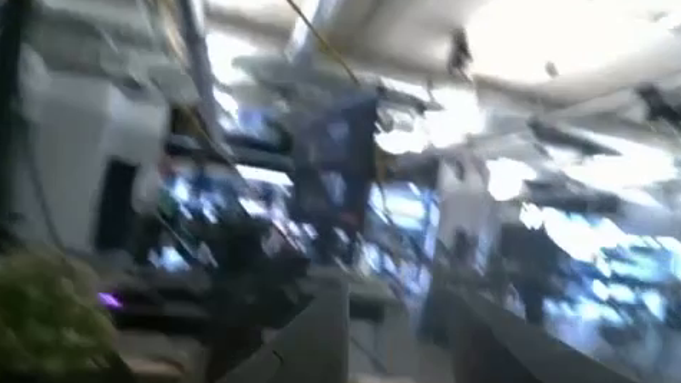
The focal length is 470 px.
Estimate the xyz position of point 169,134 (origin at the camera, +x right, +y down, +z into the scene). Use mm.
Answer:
(-1649, -549, 4622)

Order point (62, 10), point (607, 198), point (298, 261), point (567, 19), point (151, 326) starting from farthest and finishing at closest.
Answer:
point (607, 198) > point (62, 10) > point (567, 19) > point (151, 326) > point (298, 261)

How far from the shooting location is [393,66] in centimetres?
442.3

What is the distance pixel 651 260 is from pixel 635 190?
666 millimetres

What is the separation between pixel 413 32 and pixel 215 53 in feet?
5.830

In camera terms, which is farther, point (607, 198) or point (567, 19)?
point (607, 198)

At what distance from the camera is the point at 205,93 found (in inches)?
179.18

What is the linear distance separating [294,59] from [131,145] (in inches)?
70.08

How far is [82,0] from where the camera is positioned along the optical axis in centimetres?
393.3

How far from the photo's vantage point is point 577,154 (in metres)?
4.474

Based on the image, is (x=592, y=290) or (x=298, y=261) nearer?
(x=298, y=261)

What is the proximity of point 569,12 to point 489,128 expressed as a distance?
1.373 meters

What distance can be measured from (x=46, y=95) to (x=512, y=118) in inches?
174.58

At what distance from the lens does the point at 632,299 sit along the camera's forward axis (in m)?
4.115

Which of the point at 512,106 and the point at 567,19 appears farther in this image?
the point at 512,106

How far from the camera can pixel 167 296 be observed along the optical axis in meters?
1.093

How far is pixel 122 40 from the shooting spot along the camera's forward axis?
4.578m

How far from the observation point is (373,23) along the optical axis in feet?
12.937

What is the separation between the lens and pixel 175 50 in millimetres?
4428

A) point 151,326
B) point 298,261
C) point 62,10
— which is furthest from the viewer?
point 62,10

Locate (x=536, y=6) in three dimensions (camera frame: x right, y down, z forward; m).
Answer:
(1.448, -1.356, 3.420)

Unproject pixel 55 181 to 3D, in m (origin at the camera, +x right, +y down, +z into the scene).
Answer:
(-2.681, -0.088, 4.483)

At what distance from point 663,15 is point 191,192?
415.9cm
